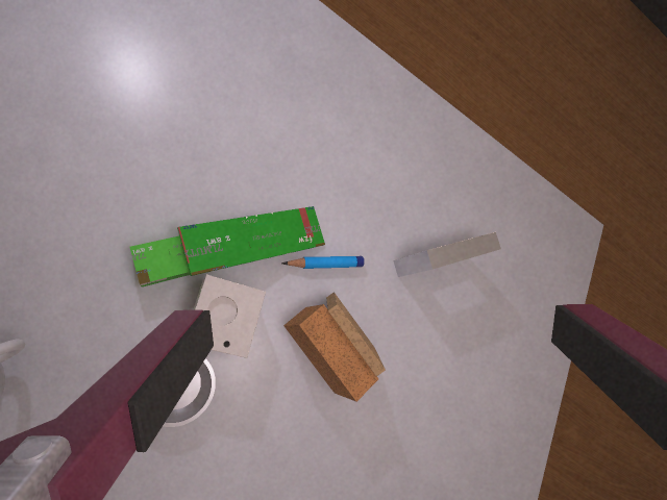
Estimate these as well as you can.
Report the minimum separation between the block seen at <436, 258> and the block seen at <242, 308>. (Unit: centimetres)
21.2 cm
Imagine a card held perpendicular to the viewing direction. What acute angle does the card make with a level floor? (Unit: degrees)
24 deg
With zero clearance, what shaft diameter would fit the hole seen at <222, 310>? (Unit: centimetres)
3.1 cm
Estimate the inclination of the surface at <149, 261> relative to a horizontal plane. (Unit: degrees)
0 deg
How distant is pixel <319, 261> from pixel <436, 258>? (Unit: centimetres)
15.3 cm
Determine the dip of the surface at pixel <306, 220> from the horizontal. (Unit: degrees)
14 deg
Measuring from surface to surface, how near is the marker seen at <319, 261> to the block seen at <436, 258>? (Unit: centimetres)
5.5 cm
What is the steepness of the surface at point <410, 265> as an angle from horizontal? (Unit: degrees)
90 deg
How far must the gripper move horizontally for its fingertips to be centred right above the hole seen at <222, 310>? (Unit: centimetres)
1.9 cm
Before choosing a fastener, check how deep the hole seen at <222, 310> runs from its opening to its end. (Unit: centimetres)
0.6 cm
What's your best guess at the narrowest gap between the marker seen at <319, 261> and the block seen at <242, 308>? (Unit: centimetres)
5.3 cm
